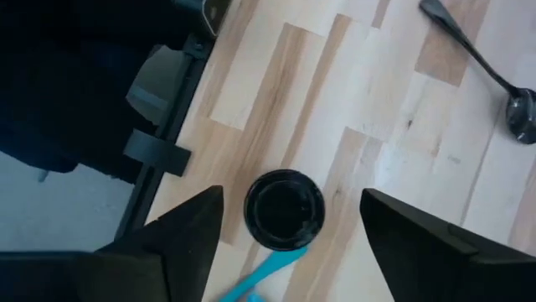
1. Is it correct to say that the small bottle @ (285,209) sits farther from the camera than the dark frame rail @ (173,119)?
no
2. Which side of the dark frame rail @ (173,119) is the black spoon @ (477,50) on, left or right?
right
3. By the rule that equal-sized things look smaller with distance, which of two equal-sized objects at these positions would seem largest, the black spoon @ (477,50) or the small bottle @ (285,209)?
the small bottle
4. Starting at the black spoon @ (477,50) in the picture, which direction, right or left, leads horizontally to the dark frame rail @ (173,119)?
left
5. If the robot must leave behind whichever item appears nearer the bottom of the photo, which of the black spoon @ (477,50) or the dark frame rail @ (173,119) does it take?
the black spoon
